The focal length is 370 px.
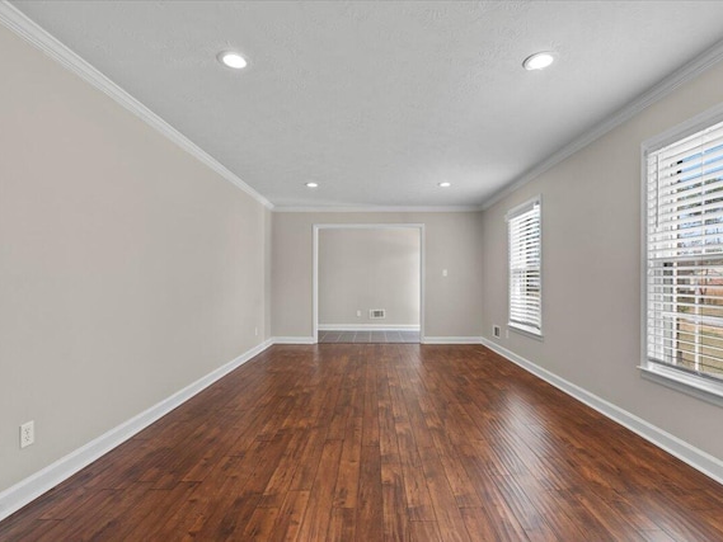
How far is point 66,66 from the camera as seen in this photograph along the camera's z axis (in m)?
2.18

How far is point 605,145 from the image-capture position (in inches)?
121

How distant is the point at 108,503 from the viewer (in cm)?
192

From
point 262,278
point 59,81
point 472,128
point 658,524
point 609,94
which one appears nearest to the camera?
point 658,524

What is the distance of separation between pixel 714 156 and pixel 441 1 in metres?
1.88

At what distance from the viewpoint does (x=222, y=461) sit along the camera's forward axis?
2355 millimetres

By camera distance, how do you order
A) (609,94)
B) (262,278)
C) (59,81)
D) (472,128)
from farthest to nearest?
(262,278)
(472,128)
(609,94)
(59,81)

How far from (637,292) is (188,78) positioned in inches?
138

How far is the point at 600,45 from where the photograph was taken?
2039 millimetres

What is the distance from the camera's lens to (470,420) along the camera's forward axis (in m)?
2.99

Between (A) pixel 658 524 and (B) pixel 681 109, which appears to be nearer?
(A) pixel 658 524

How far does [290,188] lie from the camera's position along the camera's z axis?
17.4ft

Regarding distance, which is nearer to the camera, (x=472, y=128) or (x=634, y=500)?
(x=634, y=500)

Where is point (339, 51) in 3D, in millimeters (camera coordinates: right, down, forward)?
(-123, -1262, 2117)

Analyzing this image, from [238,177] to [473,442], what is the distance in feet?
13.1

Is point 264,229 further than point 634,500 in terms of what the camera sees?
Yes

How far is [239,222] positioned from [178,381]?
230 cm

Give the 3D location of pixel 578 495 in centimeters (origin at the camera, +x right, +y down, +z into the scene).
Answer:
(116, 120, 194)

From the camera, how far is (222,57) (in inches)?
86.2

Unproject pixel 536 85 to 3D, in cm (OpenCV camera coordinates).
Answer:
(119, -126, 248)

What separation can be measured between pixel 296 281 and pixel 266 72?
4.54 m

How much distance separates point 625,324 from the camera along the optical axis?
9.34ft

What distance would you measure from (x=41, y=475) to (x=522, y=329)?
4.75 m
